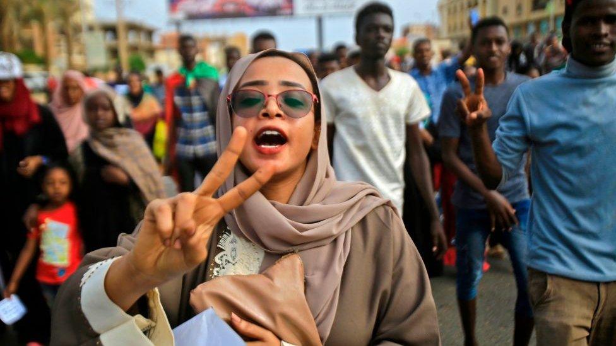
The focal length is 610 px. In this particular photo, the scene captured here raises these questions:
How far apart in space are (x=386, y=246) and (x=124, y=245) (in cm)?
79

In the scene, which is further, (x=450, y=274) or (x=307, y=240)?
(x=450, y=274)

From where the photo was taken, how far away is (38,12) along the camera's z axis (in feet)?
111

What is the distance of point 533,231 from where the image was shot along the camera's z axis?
8.41 feet

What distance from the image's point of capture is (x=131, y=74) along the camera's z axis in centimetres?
1017

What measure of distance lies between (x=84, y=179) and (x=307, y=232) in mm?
2589

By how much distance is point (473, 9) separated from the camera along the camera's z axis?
17.4 feet

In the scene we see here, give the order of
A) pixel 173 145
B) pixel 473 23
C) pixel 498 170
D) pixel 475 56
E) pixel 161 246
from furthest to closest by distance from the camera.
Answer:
pixel 173 145, pixel 473 23, pixel 475 56, pixel 498 170, pixel 161 246

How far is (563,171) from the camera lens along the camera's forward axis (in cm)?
241

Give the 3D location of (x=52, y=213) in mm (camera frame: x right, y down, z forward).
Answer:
(-1624, 261, 3865)

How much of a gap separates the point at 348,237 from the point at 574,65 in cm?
127

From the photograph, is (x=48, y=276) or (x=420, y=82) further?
(x=420, y=82)

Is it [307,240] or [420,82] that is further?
[420,82]

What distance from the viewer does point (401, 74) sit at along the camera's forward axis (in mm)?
4062

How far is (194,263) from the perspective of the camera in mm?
1416

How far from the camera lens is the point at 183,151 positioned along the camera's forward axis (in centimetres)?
593

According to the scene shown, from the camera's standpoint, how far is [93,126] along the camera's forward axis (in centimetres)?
411

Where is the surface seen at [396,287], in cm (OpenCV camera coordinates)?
(27, 35, 184)

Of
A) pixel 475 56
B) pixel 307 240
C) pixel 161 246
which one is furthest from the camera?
pixel 475 56

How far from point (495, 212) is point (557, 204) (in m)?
0.86

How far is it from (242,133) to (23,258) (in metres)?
3.12

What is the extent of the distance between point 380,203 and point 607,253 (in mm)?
1036

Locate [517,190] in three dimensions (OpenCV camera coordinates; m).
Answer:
(1.19, 0.10, 3.45)
